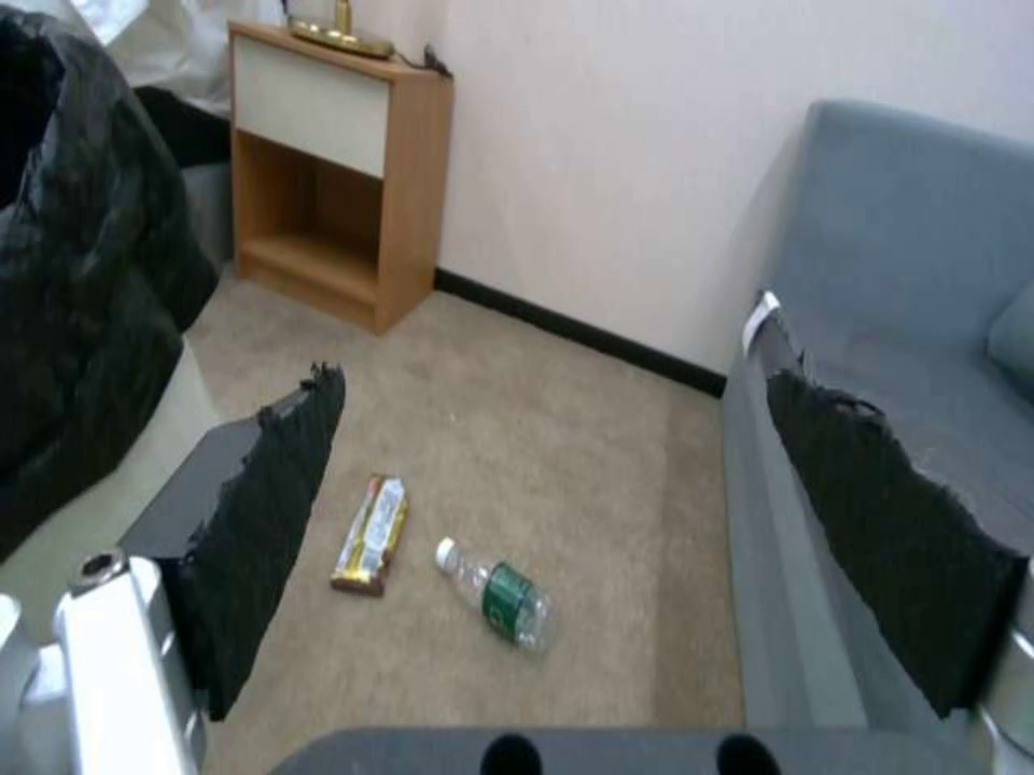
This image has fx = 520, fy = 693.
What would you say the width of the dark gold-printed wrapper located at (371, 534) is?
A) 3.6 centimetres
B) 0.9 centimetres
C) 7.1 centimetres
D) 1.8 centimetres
C

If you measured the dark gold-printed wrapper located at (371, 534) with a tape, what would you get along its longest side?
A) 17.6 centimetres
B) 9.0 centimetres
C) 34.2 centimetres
A

